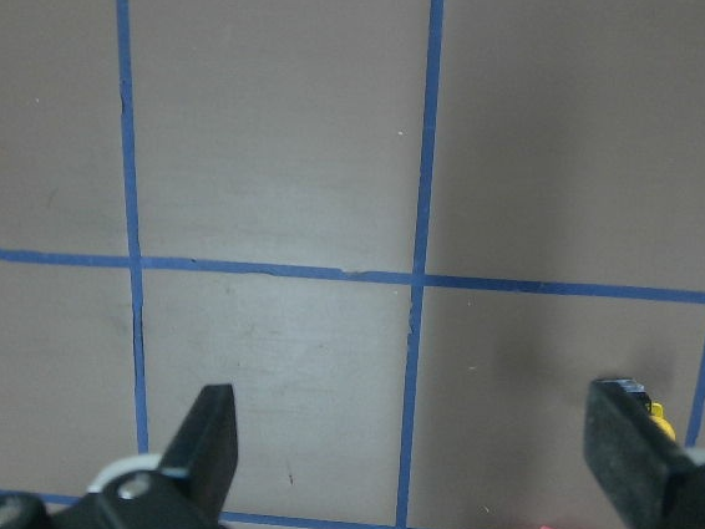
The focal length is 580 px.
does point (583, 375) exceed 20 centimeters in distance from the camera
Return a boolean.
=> True
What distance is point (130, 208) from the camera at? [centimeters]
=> About 48.1 centimeters
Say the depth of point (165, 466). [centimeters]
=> About 11.1 centimeters
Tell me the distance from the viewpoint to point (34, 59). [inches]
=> About 18.0 inches
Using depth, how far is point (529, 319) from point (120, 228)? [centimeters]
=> About 34.4 centimeters
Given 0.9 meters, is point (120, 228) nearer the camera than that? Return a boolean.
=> True
